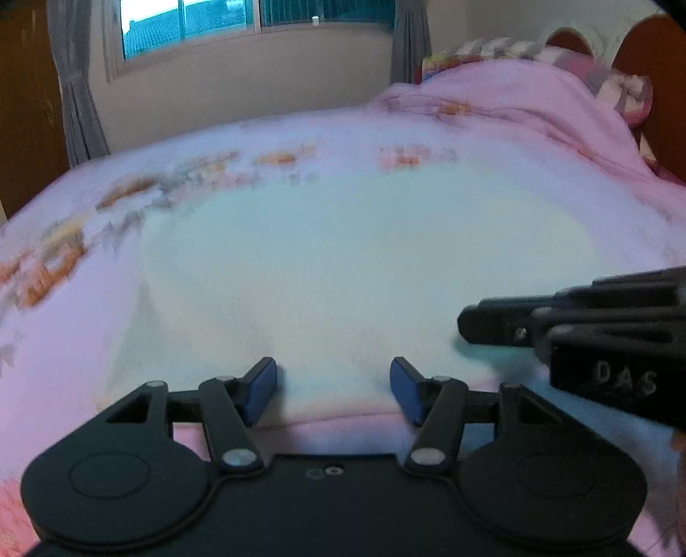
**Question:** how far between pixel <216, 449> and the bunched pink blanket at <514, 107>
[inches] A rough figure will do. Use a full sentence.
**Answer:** The distance of pixel <216, 449> from the bunched pink blanket at <514, 107> is about 29 inches.

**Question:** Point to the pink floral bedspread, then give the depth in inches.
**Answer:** <64, 325>, 7 inches

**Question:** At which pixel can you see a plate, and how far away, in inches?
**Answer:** This photo doesn't show any plate.

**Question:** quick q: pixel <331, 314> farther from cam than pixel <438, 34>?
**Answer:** no

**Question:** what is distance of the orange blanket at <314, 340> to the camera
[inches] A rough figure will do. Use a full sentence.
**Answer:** I don't see any orange blanket in this image.

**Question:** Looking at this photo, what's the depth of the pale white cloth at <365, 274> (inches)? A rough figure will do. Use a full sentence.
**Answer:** The depth of the pale white cloth at <365, 274> is 8 inches.

